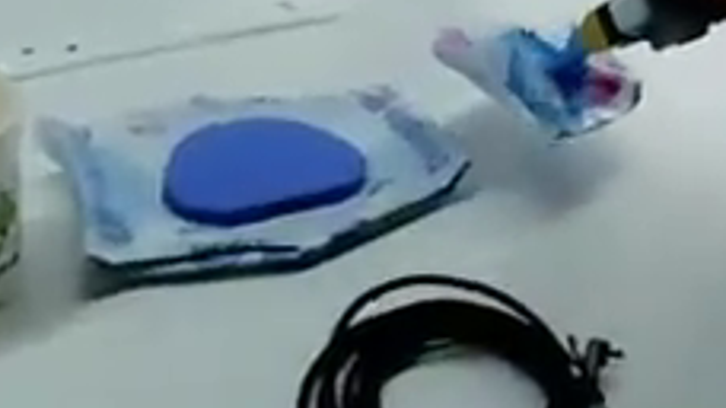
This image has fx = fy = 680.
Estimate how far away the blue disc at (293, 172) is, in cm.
35.2
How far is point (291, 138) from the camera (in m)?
0.371
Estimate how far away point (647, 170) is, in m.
0.408
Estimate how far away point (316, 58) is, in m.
0.497
